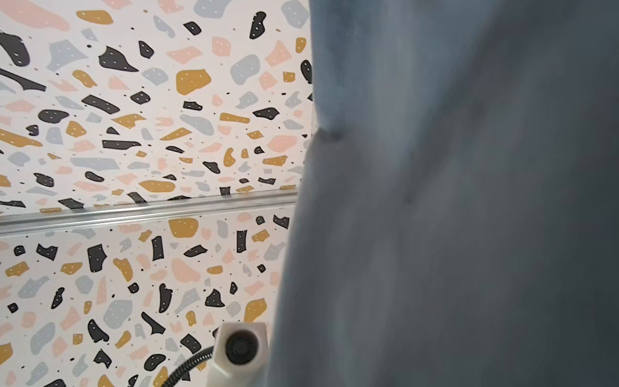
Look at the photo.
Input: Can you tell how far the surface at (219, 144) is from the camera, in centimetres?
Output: 71.3 centimetres.
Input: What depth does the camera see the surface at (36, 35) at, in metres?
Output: 0.498 metres.
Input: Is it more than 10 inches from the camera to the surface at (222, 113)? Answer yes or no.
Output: Yes.
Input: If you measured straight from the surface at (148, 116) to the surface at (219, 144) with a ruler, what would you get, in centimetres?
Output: 12.4 centimetres.
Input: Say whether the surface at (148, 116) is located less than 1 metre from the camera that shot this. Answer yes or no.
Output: Yes.
